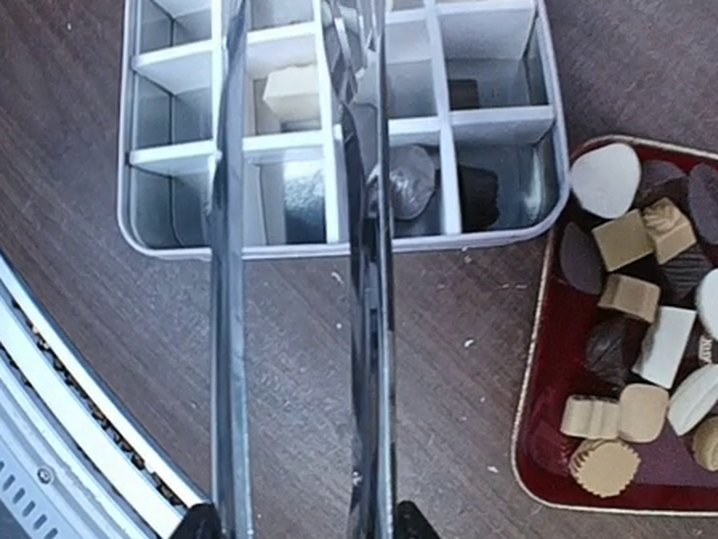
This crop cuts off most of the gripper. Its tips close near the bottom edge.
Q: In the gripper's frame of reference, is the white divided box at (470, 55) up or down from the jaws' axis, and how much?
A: 2.7 inches up
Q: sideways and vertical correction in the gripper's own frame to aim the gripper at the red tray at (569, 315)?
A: 4.8 inches to the right, 1.4 inches down
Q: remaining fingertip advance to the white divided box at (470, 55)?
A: 7.3 inches
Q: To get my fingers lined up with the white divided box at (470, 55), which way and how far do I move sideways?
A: 3.1 inches to the right
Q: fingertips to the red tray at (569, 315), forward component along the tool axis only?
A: 5.1 inches
